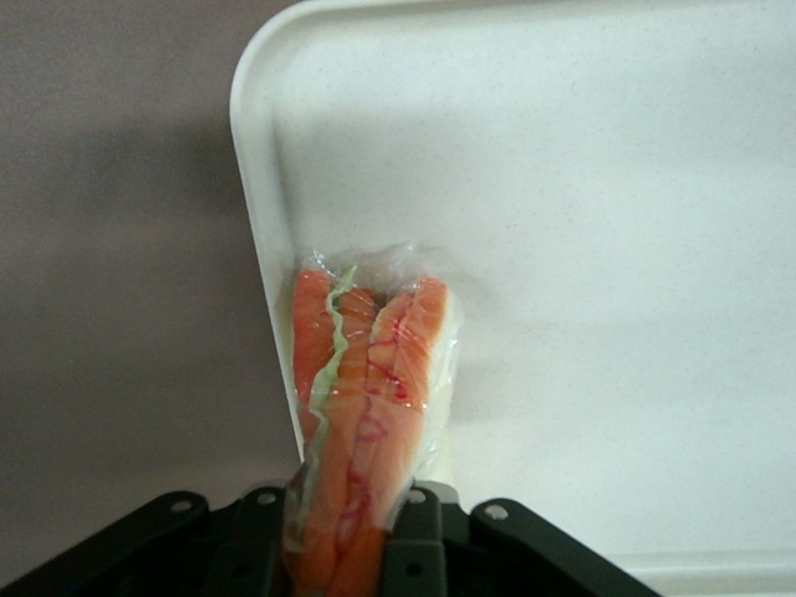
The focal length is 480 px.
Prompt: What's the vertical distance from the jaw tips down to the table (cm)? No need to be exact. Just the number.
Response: 5

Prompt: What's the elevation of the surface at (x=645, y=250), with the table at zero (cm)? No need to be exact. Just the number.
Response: 0

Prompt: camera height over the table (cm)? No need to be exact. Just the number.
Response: 17

